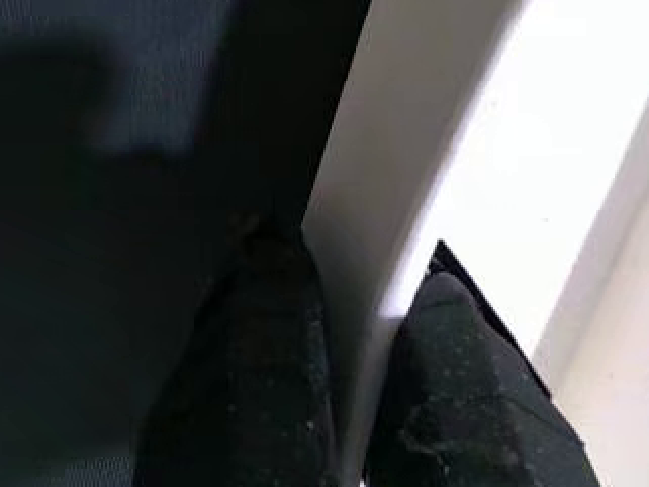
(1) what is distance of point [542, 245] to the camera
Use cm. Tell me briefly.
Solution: Approximately 13.8 cm.
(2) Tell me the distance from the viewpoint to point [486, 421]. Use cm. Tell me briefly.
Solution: 6.9 cm from the camera.
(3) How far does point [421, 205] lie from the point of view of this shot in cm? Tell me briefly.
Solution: The depth is 7.3 cm.
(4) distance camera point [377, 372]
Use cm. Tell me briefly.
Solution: Around 7.8 cm.
